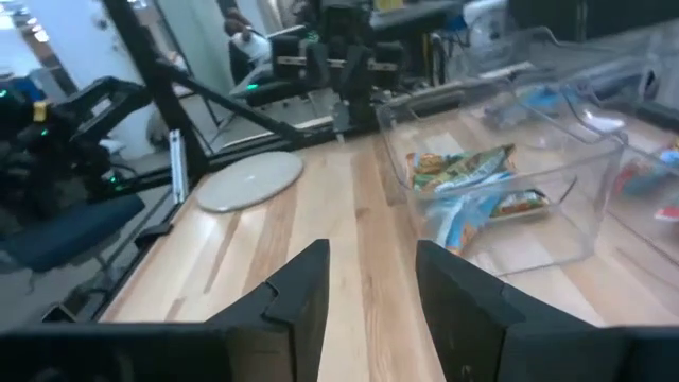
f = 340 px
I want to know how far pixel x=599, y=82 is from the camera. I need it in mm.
Pixel x=599, y=82 sits 536 millimeters from the camera.

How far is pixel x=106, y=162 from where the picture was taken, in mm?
The estimated depth of pixel x=106, y=162 from the camera is 751 millimeters.

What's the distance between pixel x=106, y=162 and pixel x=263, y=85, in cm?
From pixel x=106, y=162 to pixel x=263, y=85 it is 52.9 centimeters.

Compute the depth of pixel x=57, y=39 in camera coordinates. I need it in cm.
The depth of pixel x=57, y=39 is 326.5 centimeters.

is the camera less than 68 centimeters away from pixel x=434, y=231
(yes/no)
yes

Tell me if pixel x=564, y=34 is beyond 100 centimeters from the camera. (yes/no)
yes

